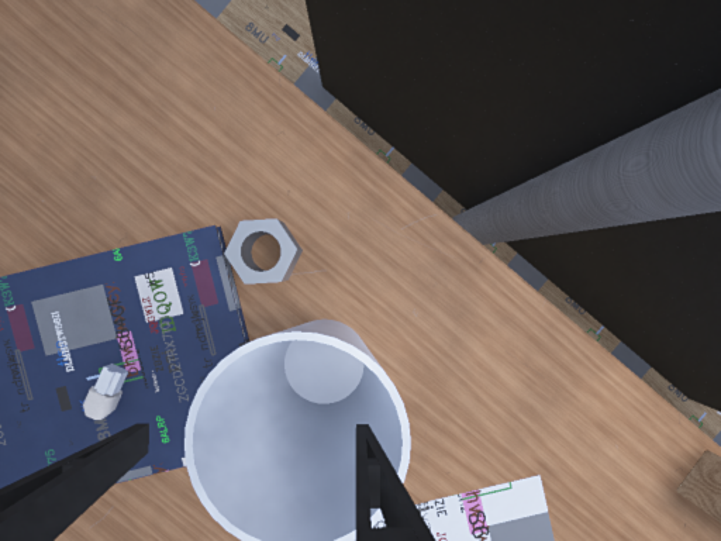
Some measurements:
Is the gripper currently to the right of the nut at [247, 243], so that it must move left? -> yes
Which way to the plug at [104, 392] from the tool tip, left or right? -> left
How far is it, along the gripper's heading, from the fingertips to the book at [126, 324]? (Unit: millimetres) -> 97 millimetres
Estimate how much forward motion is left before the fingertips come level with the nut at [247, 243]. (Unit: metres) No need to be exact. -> 0.09 metres
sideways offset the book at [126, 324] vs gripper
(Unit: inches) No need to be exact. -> left: 4 inches
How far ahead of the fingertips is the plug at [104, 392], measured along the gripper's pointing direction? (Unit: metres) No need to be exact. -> 0.09 metres
